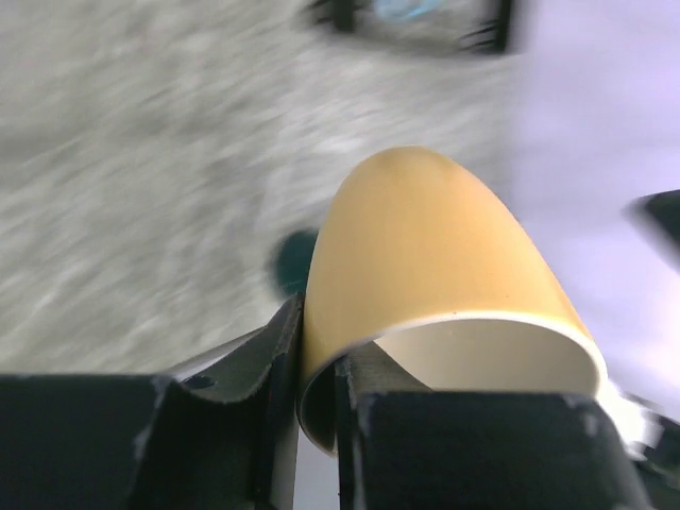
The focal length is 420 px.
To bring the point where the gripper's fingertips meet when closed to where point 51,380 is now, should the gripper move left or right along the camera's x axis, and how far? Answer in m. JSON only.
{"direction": "left", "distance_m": 0.018}

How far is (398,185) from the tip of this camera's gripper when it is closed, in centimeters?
5.1

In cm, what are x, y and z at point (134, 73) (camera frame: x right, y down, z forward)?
(-13.7, -12.4, 27.7)

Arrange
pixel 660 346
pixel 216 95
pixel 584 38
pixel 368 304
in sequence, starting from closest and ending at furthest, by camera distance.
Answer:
pixel 368 304 < pixel 216 95 < pixel 584 38 < pixel 660 346

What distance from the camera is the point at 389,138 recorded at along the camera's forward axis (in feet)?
1.57

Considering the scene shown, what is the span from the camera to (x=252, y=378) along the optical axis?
0.257ft

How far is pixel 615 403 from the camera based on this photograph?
466 mm

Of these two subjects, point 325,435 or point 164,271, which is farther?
point 164,271

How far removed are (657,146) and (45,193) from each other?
2.487ft

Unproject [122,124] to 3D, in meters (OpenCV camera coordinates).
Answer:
(-0.147, -0.091, 0.281)

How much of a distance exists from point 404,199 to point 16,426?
104mm

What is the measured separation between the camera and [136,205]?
304mm

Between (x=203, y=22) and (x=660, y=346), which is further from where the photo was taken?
(x=660, y=346)

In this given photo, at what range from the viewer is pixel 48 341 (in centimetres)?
28.8

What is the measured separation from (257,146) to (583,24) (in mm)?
587

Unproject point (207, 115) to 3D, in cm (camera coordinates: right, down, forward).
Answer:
(-10.1, -11.0, 32.1)

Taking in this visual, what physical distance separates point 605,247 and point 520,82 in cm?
31.2

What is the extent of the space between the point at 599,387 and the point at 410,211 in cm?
6.5

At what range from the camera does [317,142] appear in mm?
405

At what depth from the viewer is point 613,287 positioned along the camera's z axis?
2.333ft

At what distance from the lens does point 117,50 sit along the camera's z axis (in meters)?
0.27

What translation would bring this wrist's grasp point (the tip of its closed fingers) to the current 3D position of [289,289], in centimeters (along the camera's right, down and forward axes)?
(-4.1, 1.3, 25.2)

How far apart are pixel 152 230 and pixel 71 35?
134 millimetres

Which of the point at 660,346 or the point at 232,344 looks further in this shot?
the point at 660,346

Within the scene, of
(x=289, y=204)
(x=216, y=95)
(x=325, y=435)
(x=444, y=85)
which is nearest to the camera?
(x=325, y=435)

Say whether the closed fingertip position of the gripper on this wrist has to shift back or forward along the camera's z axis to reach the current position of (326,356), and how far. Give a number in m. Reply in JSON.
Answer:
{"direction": "back", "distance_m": 0.054}

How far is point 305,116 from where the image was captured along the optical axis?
386 millimetres
